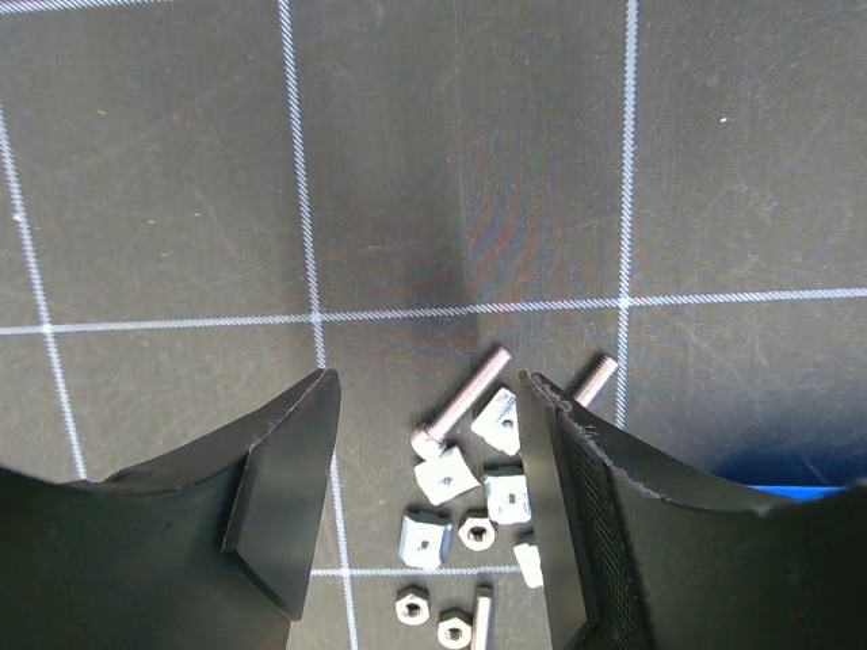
In which lateral direction, left or right, does the thin grey-silver metal screw at (482,615) sit relative to the gripper? Reply in plain English.
Answer: I'm going with right.
Exercise: find the lateral displacement from the fingertips to the hex nut at (455,629). I need it in centimeters. A rough figure will do. Reply in plain English.
Answer: Just about 1 cm to the right.
